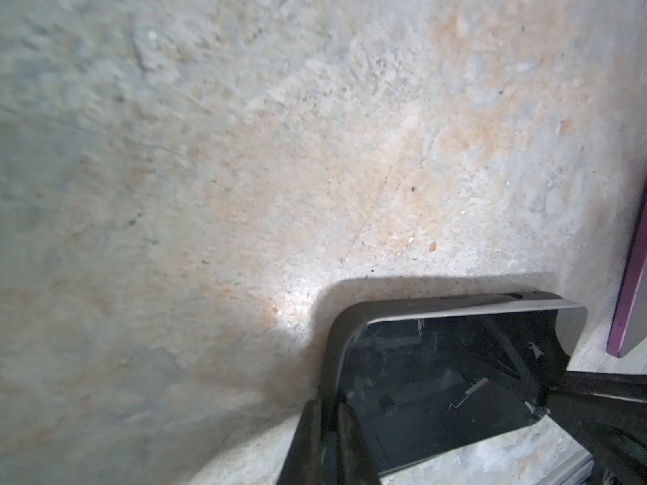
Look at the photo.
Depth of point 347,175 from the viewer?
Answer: Roughly 0.086 m
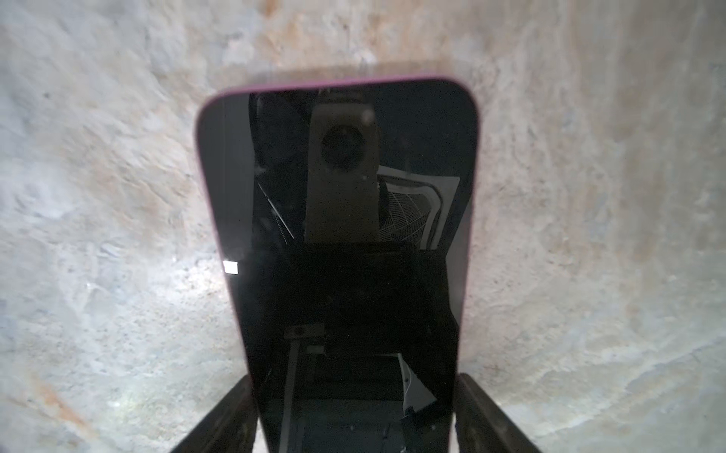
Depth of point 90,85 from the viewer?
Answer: Roughly 0.066 m
